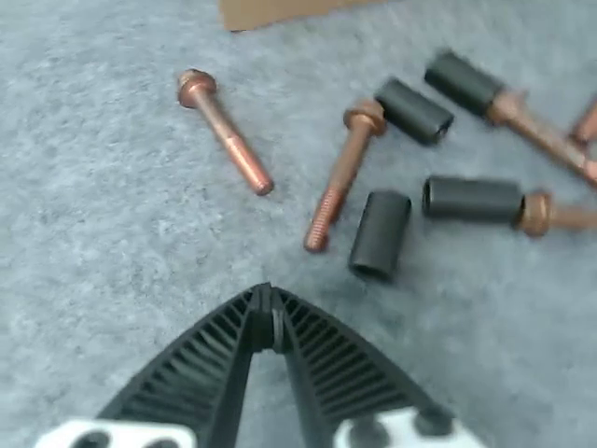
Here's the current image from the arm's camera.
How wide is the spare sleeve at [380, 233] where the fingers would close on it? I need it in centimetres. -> Best guess: 1.8 cm.
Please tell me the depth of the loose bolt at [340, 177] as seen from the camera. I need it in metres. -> Somewhere near 0.181 m.
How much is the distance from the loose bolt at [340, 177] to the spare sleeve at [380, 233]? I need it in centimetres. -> I'd say 3.3 cm.
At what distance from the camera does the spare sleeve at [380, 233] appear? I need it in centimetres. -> 16.2 cm.
